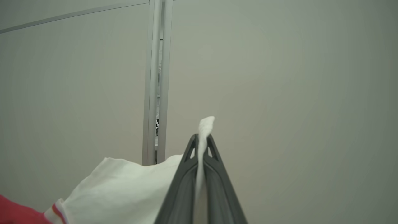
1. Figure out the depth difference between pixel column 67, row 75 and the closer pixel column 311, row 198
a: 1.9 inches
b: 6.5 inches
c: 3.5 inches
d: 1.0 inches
b
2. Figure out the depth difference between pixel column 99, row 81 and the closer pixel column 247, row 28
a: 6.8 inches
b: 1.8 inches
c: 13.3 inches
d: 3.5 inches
d
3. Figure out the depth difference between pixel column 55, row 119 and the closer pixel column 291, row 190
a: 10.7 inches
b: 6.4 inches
b
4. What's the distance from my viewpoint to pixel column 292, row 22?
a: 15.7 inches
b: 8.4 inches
a
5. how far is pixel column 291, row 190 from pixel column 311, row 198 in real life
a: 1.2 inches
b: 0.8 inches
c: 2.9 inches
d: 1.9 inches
d
